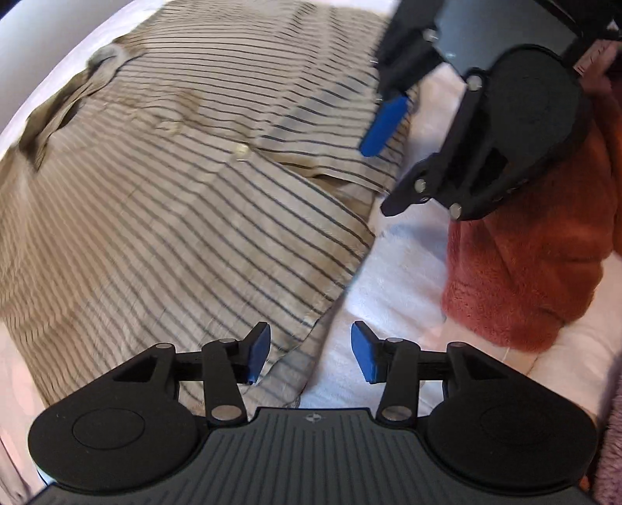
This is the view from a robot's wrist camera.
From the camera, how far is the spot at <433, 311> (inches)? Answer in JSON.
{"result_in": 6.8}

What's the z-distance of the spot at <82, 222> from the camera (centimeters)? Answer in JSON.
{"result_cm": 21.3}

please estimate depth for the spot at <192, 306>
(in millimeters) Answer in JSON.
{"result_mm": 187}

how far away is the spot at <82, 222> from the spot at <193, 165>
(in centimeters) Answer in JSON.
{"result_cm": 12.9}

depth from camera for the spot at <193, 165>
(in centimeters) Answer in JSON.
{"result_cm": 21.8}

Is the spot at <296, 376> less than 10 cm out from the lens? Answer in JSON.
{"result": false}

